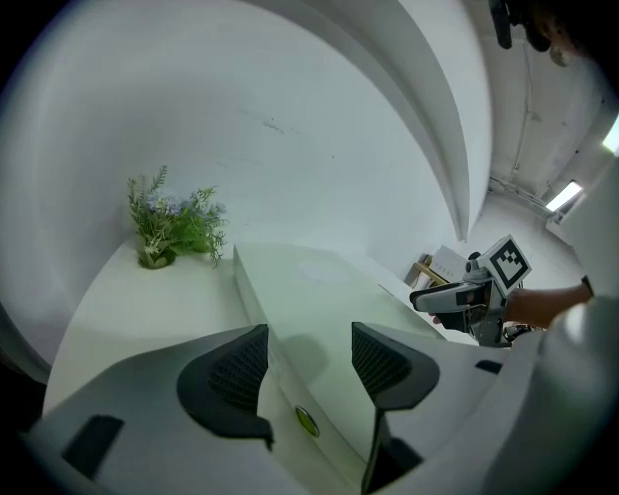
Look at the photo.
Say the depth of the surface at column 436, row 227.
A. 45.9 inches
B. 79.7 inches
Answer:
A
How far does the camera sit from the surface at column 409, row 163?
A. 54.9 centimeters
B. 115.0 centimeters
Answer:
A
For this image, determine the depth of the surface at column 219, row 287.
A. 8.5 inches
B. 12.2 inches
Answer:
A
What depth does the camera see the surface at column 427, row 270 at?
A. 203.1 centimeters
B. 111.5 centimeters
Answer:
B
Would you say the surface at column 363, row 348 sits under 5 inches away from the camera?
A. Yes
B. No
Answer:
A
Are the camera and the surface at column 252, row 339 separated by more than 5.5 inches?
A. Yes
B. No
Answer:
B
